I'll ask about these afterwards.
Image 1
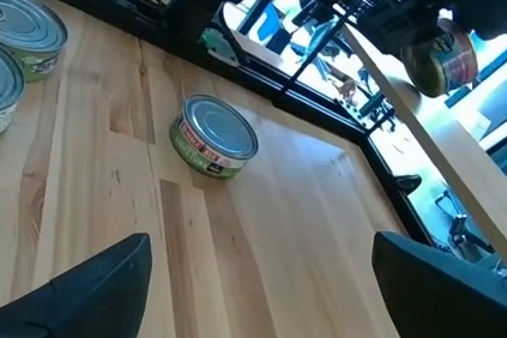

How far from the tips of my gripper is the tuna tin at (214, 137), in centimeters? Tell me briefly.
Around 26.2 cm, I'd say.
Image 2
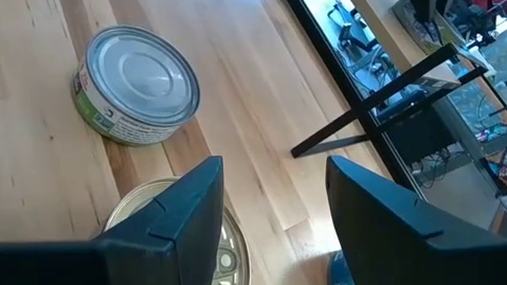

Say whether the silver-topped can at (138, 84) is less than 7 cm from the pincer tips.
no
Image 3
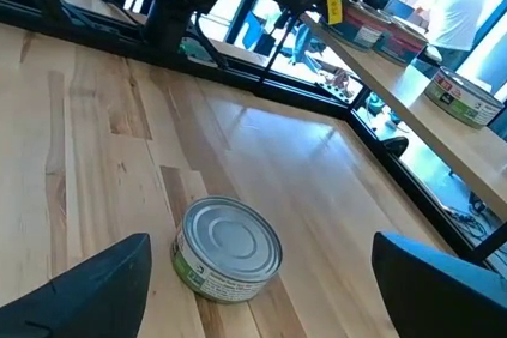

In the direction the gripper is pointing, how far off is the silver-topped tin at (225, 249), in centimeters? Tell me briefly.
15.9 cm in the pointing direction.
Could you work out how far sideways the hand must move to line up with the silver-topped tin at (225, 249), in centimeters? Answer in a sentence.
That's 1.5 cm to the left.
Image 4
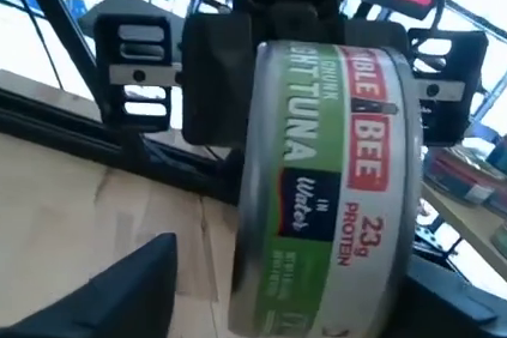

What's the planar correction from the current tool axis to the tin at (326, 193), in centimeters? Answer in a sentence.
Shift 0.7 cm to the right and 2.8 cm up.
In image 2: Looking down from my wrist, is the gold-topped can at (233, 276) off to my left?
yes
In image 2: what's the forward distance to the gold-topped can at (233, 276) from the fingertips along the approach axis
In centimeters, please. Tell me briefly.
4.7 cm in the pointing direction.
